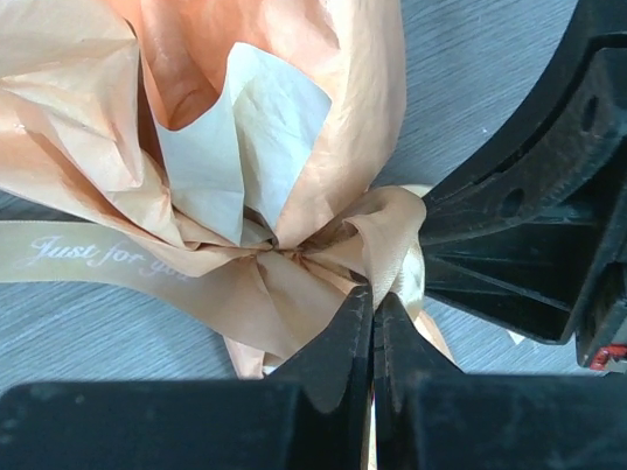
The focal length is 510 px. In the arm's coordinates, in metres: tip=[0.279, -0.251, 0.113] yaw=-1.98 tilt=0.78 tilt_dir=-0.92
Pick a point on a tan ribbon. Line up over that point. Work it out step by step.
Tan ribbon: pixel (267, 299)
Going straight down, the gripper lands at: (343, 280)
Gap right in the picture ≈ -0.020 m
Gap up in the picture ≈ -0.011 m
Picture right, in the arm's axes = (cos(yaw), sin(yaw)) = (cos(-1.98), sin(-1.98)) = (-0.398, -0.917)
Picture up, in the arm's axes = (-sin(yaw), cos(yaw)) = (0.917, -0.398)
Move = gap right * picture right + gap up * picture up = -0.020 * (-0.398, -0.917) + (-0.011) * (0.917, -0.398) = (-0.002, 0.023) m
New position = tip + move = (0.279, -0.251) + (-0.002, 0.023) = (0.277, -0.228) m
Distance to move = sqrt((-0.002)^2 + 0.023^2) = 0.023 m
Lined up already (within 0.02 m)? 0.023 >= 0.02, so no
